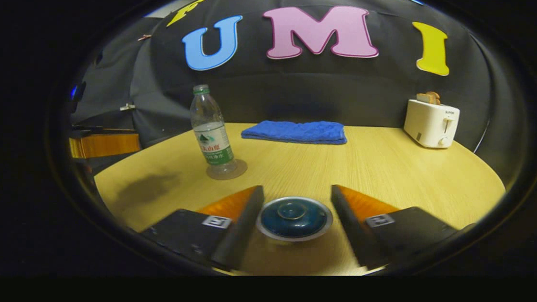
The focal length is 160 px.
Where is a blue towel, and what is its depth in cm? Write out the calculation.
Position in the image: (320, 132)
Endpoints: (243, 130), (344, 133)
Size in pixels = sqrt((344 - 243)**2 + (133 - 130)**2) = 101 px
Real size ~ 32.8 cm
Depth = focal length * real size / size in pixels = 160 * 32.8 / 101 = 52.0 cm
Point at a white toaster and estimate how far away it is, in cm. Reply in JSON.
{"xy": [424, 124], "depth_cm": 35.2}
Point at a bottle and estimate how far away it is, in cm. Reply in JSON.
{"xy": [206, 116], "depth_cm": 25.1}
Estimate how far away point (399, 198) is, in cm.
20.3
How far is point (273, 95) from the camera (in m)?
0.59
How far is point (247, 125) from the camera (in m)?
0.67
